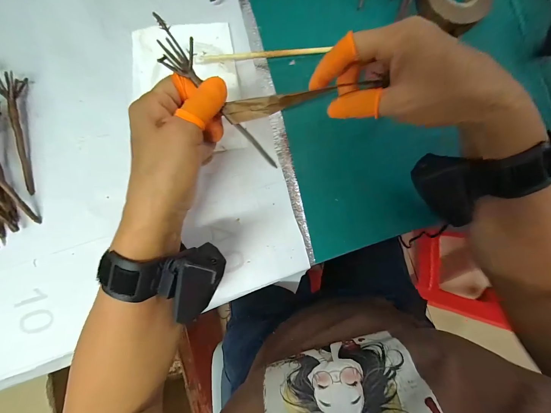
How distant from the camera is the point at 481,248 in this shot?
0.246 metres

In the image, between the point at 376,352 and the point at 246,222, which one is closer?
the point at 376,352

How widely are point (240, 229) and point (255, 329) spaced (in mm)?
225

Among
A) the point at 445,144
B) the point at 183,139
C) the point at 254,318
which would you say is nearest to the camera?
the point at 183,139

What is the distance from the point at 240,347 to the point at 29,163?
36.7 cm

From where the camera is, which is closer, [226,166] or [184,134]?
[184,134]

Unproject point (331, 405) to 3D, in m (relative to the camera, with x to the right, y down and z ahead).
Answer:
(0.042, 0.148, 0.185)

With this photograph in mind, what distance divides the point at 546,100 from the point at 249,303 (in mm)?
480

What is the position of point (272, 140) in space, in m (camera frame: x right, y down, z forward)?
(-0.003, -0.072, 0.270)

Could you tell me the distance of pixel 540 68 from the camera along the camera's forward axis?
28.6cm

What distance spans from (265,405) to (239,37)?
348 millimetres

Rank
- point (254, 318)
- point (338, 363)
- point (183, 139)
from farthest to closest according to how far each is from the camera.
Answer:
point (254, 318) > point (338, 363) > point (183, 139)

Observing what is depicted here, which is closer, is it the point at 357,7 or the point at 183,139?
the point at 183,139

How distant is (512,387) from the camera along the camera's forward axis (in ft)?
0.532

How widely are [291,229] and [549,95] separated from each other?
13.25 inches

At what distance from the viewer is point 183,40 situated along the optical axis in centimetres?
26.3

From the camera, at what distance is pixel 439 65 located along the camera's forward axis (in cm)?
16.2

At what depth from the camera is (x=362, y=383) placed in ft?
0.629

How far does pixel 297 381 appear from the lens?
20.3 cm

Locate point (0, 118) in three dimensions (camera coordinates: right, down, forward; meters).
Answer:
(-0.281, -0.090, 0.254)

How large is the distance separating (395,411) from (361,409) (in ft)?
0.075

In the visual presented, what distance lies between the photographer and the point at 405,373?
19.1cm

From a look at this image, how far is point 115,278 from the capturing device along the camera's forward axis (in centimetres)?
18.3
